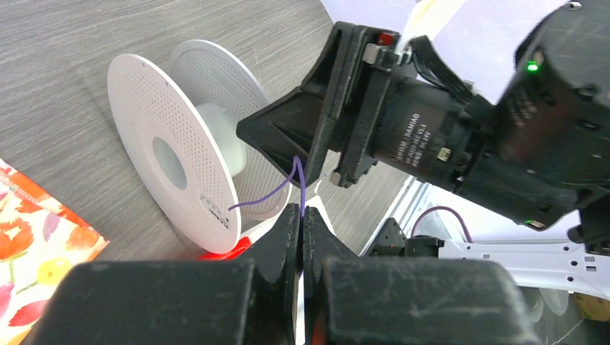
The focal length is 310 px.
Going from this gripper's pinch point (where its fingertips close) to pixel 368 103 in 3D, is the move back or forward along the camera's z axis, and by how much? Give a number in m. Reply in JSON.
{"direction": "forward", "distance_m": 0.023}

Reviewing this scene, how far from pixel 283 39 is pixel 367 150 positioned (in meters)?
0.43

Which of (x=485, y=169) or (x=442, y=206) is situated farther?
(x=442, y=206)

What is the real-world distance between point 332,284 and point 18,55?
431 millimetres

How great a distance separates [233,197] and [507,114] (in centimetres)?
17.6

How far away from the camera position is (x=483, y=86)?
0.59 meters

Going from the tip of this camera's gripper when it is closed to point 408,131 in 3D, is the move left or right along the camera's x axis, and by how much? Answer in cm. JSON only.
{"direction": "right", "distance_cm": 6.1}

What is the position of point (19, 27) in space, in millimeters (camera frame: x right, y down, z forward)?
(-296, -153, 320)

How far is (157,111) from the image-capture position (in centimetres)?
24.7

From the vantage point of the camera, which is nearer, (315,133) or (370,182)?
(315,133)

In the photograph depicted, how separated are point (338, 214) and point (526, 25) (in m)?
0.44

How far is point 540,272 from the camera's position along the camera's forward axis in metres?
0.38

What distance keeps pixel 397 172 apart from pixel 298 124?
0.54m

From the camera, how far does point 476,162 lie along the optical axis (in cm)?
16.4

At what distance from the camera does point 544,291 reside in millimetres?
761

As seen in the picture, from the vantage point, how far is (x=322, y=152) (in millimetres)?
191

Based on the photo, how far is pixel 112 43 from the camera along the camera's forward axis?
374 millimetres

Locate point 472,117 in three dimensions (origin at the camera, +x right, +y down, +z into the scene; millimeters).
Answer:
(90, -31, 167)

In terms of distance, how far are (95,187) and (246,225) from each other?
0.578ft

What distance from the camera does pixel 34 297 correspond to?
27.5cm

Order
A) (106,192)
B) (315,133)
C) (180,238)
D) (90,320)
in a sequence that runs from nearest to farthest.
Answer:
(90,320), (315,133), (106,192), (180,238)

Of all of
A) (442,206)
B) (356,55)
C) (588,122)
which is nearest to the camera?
(588,122)

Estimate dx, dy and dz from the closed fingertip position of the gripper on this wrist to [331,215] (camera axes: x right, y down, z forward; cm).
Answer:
(5.0, 5.5, 39.8)

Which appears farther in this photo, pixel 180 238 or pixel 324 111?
pixel 180 238

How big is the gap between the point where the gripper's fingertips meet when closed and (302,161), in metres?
0.06

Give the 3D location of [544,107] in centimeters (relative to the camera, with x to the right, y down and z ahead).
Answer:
(8.5, -2.4, 10.9)

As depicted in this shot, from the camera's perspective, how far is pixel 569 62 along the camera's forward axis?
97 millimetres
